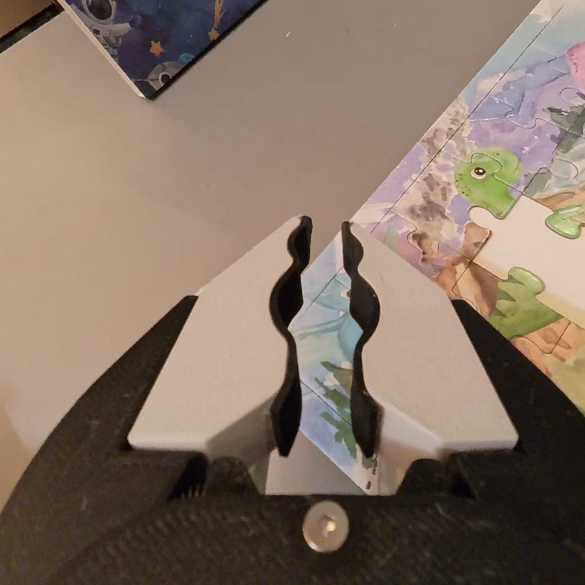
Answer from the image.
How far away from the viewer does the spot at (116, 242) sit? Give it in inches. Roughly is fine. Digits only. 9
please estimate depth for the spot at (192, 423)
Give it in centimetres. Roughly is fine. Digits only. 7
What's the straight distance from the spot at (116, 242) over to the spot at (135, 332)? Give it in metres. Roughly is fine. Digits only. 0.05
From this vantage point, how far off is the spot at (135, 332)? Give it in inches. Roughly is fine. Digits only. 8
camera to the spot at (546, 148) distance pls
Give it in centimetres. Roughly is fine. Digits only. 18
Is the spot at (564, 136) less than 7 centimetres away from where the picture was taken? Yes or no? no
